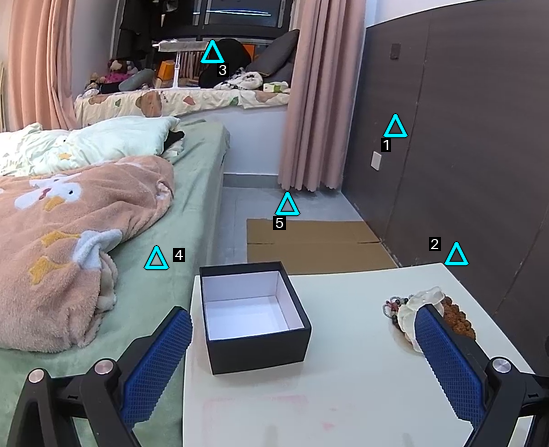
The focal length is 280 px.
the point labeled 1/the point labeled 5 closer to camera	The point labeled 1.
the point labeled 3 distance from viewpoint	1756 mm.
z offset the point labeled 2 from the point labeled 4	390 mm.
